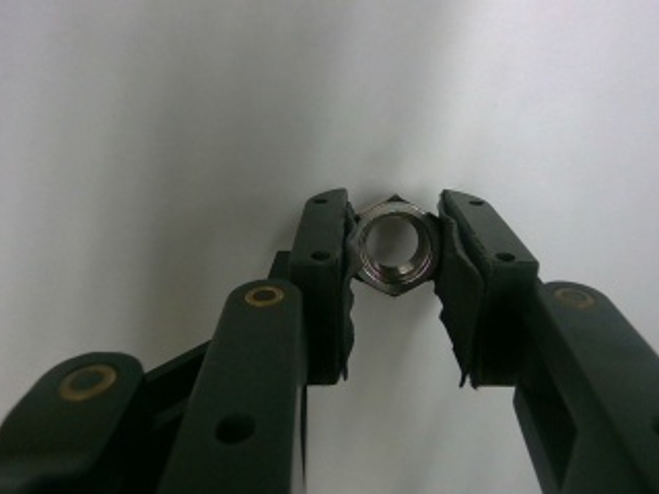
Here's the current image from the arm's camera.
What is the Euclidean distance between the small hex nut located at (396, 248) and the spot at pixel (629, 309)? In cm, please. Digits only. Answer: 6.6
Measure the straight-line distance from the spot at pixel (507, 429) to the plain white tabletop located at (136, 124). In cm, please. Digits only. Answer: 12.6
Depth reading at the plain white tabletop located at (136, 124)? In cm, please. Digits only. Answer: 11.3
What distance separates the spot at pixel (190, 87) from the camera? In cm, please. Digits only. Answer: 11.0
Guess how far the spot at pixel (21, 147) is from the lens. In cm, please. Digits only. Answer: 11.5
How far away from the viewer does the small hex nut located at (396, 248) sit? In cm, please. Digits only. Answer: 10.7
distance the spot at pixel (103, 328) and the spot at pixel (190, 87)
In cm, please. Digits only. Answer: 6.6
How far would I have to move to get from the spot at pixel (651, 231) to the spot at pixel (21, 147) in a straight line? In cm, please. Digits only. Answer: 16.1
